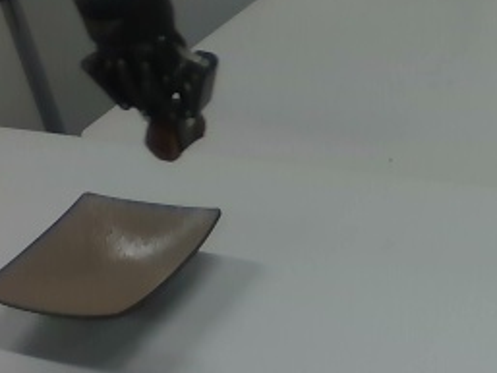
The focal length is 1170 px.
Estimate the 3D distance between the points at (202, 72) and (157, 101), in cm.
9.0
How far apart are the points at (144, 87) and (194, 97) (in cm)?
5.6
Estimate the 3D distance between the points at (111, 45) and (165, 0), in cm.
5.8
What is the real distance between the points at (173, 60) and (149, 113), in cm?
7.8
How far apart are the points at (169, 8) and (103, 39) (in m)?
0.060
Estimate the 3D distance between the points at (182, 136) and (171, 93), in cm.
5.0
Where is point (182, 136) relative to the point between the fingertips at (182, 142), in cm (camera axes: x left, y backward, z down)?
-0.4, 2.4, -0.3
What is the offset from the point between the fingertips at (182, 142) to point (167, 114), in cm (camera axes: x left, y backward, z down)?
1.3, 0.7, -2.4
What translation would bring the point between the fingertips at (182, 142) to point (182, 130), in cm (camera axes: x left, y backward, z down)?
-0.4, 2.9, -0.8
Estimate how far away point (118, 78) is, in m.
1.049
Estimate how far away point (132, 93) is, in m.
1.031
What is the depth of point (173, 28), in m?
0.982
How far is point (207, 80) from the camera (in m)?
1.007
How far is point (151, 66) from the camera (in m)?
0.992
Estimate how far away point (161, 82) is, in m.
1.005
